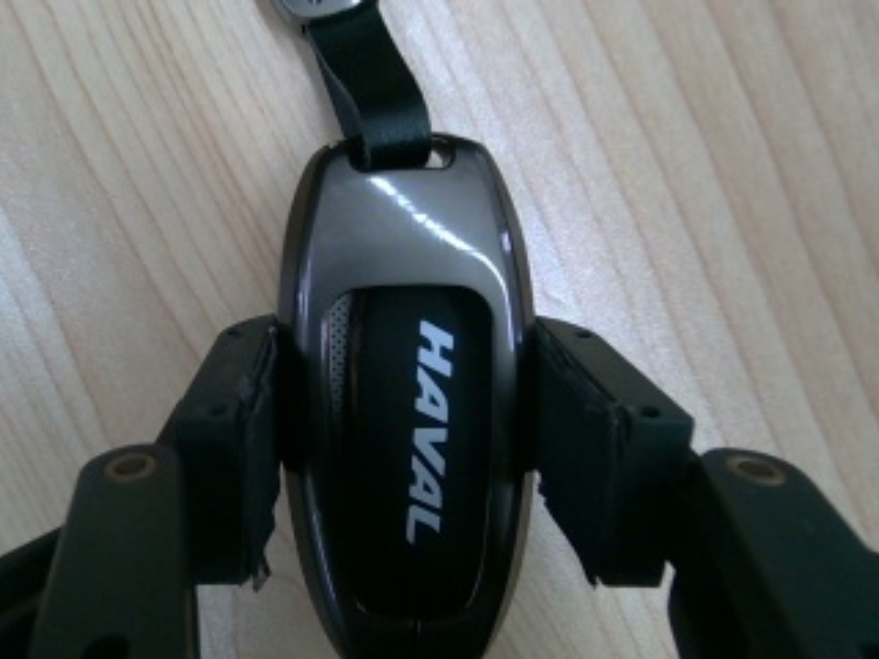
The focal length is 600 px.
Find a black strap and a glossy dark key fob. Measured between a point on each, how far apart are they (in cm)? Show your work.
Black strap: at (363, 83), depth ≈ 7.9 cm
Glossy dark key fob: at (405, 413), depth ≈ 8.5 cm
Difference in the image plane ≈ 4.5 cm
Depth difference = 8.5 - 7.9 = 0.6 cm
Distance = √(difference in the image plane² + depth difference²) = √(4.5² + 0.6²) = 4.5 cm
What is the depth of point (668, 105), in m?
0.11
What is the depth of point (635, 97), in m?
0.11
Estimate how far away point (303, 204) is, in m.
0.08
